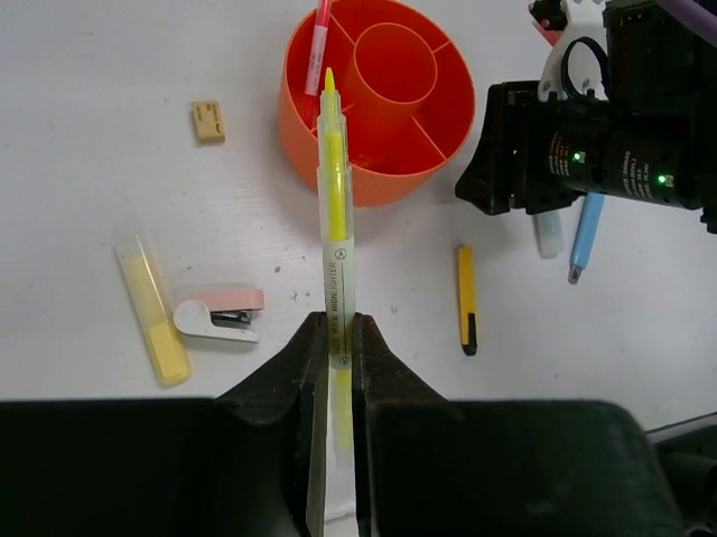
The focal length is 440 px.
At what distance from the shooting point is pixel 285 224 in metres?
0.38

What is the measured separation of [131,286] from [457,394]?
28.7 centimetres

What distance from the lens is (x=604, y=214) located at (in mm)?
481

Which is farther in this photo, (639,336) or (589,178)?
(639,336)

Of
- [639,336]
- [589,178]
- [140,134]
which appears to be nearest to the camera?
[589,178]

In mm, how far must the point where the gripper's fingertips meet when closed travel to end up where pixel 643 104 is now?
215

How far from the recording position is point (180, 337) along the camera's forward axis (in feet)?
1.09

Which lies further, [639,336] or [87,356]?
[639,336]

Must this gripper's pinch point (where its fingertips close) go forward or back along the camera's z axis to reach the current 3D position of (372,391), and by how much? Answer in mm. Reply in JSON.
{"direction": "back", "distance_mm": 68}

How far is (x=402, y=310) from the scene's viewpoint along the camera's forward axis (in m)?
0.40

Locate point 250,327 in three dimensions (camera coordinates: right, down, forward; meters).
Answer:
(-0.089, 0.042, 0.349)

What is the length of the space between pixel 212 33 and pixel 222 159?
0.12 m

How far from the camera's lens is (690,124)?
0.23 metres

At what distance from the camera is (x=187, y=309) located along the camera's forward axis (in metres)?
0.32

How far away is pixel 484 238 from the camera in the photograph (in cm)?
43.3

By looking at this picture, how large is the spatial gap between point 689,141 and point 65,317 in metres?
0.42

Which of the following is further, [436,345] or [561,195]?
[436,345]

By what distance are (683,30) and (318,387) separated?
10.00 inches

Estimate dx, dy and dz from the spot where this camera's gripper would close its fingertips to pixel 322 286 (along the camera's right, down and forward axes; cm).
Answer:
(-2.8, -0.6, 23.0)

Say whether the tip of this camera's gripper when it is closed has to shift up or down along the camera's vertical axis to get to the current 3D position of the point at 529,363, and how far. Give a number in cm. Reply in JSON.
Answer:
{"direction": "down", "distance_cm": 6.9}

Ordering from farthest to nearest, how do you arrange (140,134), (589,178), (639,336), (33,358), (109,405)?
1. (639,336)
2. (140,134)
3. (33,358)
4. (589,178)
5. (109,405)

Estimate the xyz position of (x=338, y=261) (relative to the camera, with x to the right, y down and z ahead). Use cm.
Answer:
(-0.7, -0.4, 13.4)

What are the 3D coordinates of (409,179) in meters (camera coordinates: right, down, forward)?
(0.035, -0.070, 0.321)

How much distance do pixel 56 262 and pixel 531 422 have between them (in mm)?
381

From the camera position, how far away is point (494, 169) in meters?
0.34

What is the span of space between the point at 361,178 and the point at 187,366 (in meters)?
0.19

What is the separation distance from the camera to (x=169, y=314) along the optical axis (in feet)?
1.10
